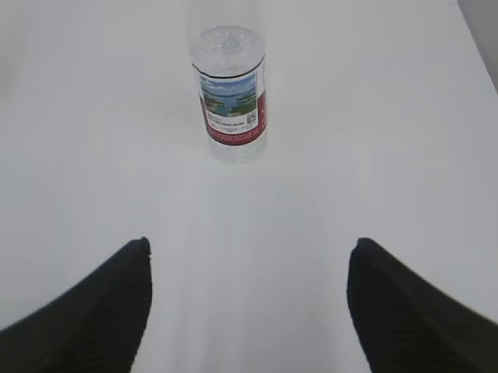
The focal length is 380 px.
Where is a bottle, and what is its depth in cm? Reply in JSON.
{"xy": [226, 36], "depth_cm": 29.1}
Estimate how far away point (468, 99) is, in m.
0.43
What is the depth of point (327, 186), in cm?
37.8
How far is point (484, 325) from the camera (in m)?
0.07
